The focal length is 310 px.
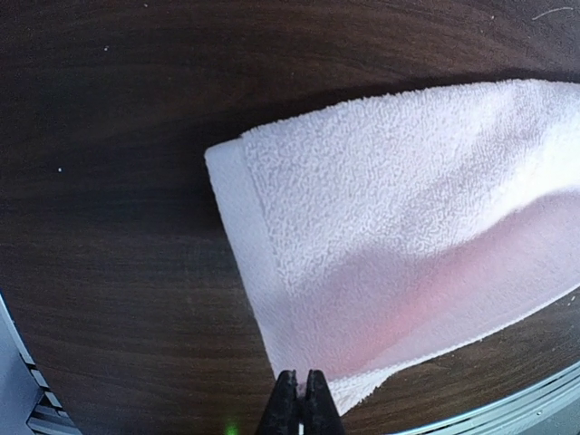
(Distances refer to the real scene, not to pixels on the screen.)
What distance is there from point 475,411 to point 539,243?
0.664ft

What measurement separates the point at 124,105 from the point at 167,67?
0.026 metres

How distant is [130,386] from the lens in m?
0.170

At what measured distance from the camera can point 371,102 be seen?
126mm

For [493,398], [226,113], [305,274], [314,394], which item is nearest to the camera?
[314,394]

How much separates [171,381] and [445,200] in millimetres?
197

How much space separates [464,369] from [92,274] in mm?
273

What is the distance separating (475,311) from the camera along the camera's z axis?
0.153 m

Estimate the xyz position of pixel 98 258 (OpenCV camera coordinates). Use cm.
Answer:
(-10.4, 1.7, 13.6)

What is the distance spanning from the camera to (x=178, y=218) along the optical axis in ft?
0.442

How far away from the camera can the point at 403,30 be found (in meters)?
0.115

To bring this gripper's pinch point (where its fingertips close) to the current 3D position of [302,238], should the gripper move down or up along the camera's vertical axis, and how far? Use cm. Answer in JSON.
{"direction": "up", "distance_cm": 4.8}

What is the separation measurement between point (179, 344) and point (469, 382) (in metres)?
0.239

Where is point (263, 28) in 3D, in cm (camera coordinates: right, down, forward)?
(-1.5, -8.4, 11.0)

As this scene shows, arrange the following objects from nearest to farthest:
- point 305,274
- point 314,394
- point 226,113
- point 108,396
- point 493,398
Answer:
point 314,394, point 226,113, point 305,274, point 108,396, point 493,398

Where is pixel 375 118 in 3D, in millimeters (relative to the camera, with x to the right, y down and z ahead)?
(35, -49, 129)

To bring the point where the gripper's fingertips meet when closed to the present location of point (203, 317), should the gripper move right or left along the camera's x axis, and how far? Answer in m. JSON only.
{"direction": "left", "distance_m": 0.052}

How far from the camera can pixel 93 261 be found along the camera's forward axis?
0.447ft

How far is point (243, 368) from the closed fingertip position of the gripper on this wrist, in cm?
9.3

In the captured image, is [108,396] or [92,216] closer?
[92,216]

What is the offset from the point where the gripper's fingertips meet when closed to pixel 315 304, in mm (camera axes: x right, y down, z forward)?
(8, -15, 51)

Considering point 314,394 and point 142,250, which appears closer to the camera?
point 314,394

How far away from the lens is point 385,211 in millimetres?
141

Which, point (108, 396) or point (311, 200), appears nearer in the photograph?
point (311, 200)

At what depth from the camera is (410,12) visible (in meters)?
0.112

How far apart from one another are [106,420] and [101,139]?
0.729 feet

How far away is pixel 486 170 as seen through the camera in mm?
139
